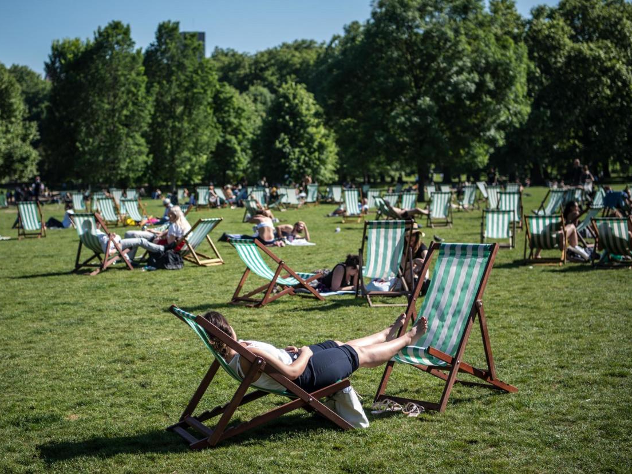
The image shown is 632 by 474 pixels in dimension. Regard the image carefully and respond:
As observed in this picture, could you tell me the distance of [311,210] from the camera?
2872 centimetres

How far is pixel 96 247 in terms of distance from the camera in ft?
40.7

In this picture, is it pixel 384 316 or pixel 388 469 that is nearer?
pixel 388 469

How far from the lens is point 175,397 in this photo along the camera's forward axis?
532cm

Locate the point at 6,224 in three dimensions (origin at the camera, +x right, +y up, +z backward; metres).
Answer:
(-11.96, 0.48, -25.10)

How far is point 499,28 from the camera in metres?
38.7

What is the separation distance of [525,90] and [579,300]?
103ft

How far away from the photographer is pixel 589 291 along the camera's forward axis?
926cm

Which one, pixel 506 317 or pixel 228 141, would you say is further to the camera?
pixel 228 141

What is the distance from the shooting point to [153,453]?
426 cm

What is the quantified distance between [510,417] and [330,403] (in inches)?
50.6

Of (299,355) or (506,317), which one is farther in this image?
(506,317)

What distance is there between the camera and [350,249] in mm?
14381

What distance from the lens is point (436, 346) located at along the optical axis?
5.03m

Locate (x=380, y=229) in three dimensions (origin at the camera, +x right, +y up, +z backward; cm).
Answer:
(89, 11, -900)

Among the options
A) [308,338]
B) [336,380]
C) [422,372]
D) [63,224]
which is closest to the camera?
[336,380]

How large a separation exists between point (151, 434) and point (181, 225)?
8.60m

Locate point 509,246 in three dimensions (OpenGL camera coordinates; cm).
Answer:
(418, -20, -1423)

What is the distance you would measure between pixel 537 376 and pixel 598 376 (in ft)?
1.57

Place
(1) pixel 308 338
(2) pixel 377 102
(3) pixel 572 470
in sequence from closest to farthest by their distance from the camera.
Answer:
1. (3) pixel 572 470
2. (1) pixel 308 338
3. (2) pixel 377 102

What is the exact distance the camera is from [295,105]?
47.7 metres

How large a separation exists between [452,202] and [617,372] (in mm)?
24651

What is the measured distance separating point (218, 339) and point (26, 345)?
377 cm
